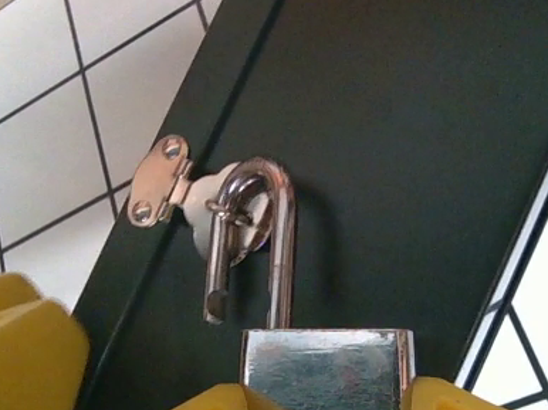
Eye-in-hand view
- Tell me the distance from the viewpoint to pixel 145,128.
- 0.376 metres
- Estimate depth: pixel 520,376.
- 0.249 metres
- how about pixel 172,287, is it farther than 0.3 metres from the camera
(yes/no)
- no
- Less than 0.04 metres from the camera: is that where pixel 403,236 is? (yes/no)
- no
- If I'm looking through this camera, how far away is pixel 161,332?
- 0.124 metres
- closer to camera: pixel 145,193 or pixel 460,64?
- pixel 460,64
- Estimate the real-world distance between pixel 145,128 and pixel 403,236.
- 0.296 metres
